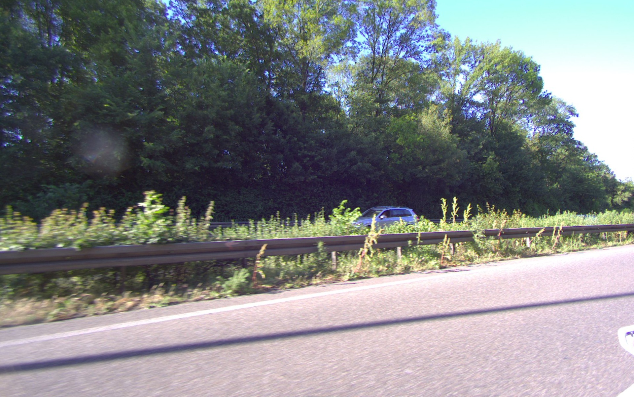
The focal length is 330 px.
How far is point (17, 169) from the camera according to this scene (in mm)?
17440

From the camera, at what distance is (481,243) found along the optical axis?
8.94 meters

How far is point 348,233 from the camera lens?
27.2ft

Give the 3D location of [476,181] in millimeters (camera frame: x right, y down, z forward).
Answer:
(18455, -2197, 38250)

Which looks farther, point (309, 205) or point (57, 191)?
point (309, 205)

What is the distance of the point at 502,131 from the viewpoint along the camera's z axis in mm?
51171

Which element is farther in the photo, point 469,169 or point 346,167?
point 469,169

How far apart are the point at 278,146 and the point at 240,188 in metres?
3.94

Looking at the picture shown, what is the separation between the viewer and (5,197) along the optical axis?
55.3ft

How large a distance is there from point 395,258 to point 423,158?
2395 centimetres

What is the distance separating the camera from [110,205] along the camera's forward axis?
1900 centimetres

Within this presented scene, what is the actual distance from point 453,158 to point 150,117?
994 inches

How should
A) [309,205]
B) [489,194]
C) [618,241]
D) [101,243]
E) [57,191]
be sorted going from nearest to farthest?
[101,243] < [618,241] < [57,191] < [309,205] < [489,194]

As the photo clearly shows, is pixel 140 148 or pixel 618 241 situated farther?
pixel 140 148

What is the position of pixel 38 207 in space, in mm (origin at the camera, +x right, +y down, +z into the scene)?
(-13936, 311, 16112)

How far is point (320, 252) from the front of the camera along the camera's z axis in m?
6.48

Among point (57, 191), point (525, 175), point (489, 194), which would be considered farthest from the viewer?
point (525, 175)

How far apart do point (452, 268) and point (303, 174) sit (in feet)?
60.2

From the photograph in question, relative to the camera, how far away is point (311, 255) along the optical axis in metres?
7.54

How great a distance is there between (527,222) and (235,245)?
11.9m

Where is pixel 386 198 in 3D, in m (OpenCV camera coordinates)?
(6.35, -0.26, 30.70)

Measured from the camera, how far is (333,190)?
27.5 m

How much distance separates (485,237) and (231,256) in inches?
274
